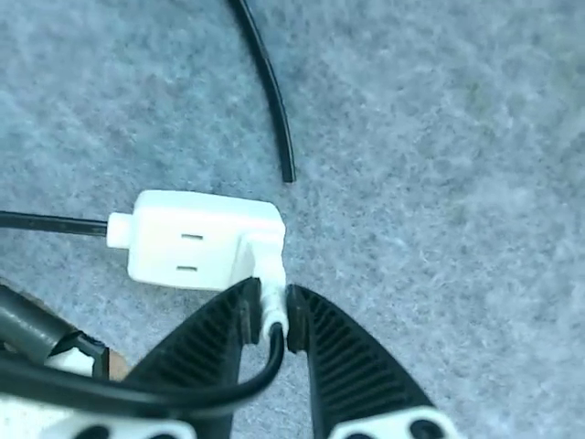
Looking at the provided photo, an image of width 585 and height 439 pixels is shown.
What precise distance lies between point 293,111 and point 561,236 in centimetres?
9.8

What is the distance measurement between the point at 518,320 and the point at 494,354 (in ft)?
0.056

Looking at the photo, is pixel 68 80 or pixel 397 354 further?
pixel 397 354

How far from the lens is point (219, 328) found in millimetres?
102

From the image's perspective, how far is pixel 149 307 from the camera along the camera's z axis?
151 millimetres

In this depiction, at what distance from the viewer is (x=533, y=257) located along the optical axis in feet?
0.466

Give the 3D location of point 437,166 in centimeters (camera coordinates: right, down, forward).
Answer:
(4.2, -1.7, 12.8)

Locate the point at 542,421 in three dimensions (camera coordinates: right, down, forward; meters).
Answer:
(0.102, 0.085, 0.175)

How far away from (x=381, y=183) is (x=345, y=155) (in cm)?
1.5

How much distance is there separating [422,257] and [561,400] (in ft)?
0.311

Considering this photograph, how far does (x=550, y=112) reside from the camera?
0.398 feet

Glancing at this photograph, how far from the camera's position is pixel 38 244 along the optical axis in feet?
0.462

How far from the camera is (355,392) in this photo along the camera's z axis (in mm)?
86

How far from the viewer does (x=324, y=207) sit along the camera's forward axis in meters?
0.134

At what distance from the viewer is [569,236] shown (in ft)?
0.454

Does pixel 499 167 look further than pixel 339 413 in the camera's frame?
Yes

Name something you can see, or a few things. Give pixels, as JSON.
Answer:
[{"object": "two-slot socket", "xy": [194, 239]}, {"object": "white plug", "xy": [270, 308]}]
